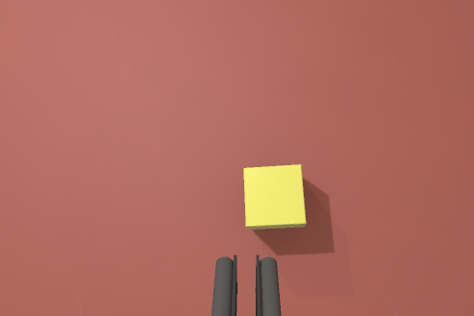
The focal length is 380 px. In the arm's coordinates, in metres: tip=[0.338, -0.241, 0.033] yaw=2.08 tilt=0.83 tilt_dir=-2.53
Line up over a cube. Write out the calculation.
Cube: pixel (274, 197)
Going straight down, the gripper lands at: (258, 265)
Gap right in the picture ≈ 0.010 m
Gap up in the picture ≈ 0.030 m
Picture right, in the arm's axes = (cos(yaw), sin(yaw)) = (cos(2.08), sin(2.08)) = (-0.487, 0.873)
Picture up, in the arm's axes = (-sin(yaw), cos(yaw)) = (-0.873, -0.487)
Move = gap right * picture right + gap up * picture up = 0.010 * (-0.487, 0.873) + 0.030 * (-0.873, -0.487) = (-0.031, -0.006) m
Goal = tip + move = (0.338, -0.241) + (-0.031, -0.006) = (0.307, -0.247) m
Distance to move = sqrt((-0.031)^2 + (-0.006)^2) = 0.032 m
Already lined up (within 0.02 m)? 0.032 >= 0.02, so no
